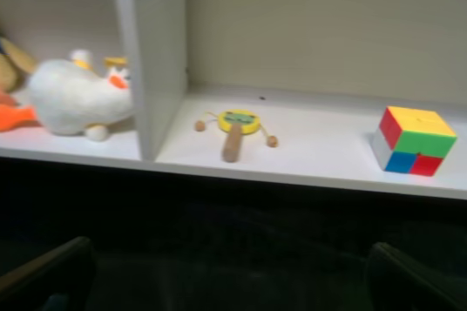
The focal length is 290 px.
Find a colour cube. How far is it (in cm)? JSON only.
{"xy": [416, 138], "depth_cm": 26.2}
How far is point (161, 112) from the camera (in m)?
0.299
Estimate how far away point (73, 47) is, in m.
0.402
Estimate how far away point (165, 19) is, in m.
0.291
